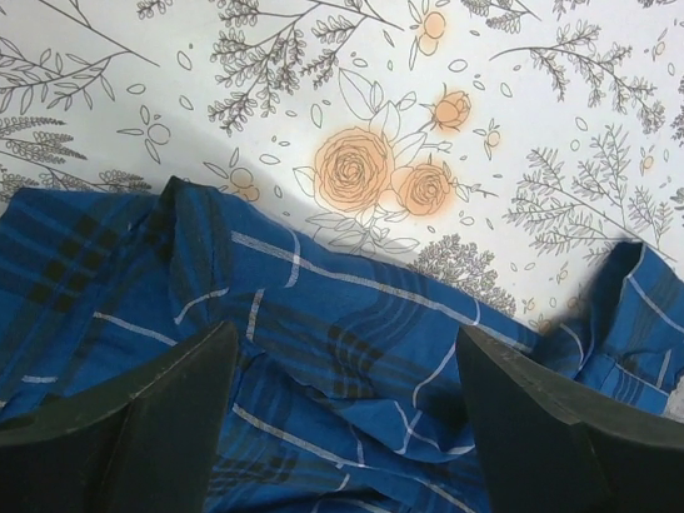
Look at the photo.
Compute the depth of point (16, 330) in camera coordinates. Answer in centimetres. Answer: It's about 17.6 centimetres away.
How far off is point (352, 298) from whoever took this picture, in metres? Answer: 0.216 metres, roughly.
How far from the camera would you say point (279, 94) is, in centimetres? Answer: It's 20.5 centimetres away.
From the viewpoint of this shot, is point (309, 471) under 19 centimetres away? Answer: no
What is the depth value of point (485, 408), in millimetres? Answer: About 117 millimetres.
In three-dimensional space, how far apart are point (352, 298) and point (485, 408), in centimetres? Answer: Roughly 10.5 centimetres in a straight line.
